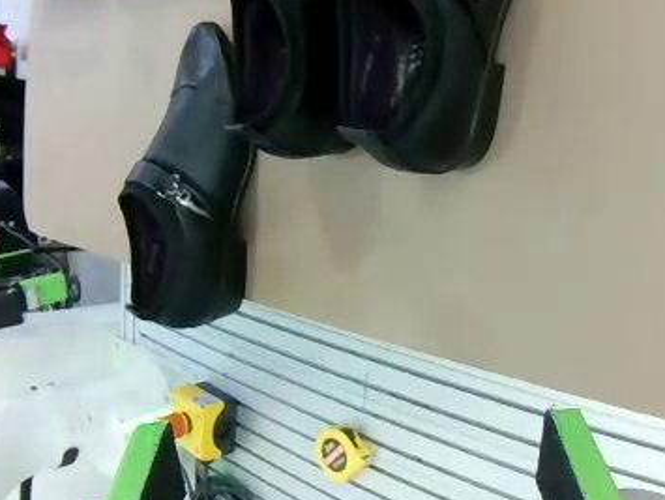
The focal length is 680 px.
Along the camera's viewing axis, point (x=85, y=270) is 283 cm out.
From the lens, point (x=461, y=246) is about 45 cm away.
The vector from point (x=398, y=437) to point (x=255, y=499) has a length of 28 cm.
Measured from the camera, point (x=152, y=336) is 100 cm away.
